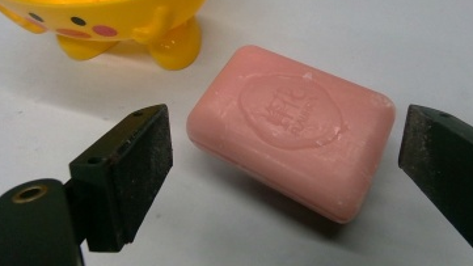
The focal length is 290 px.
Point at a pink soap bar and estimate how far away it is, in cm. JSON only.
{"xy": [286, 119], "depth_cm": 11.4}
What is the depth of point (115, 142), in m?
0.070
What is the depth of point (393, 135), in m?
0.136
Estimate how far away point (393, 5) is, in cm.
17.3
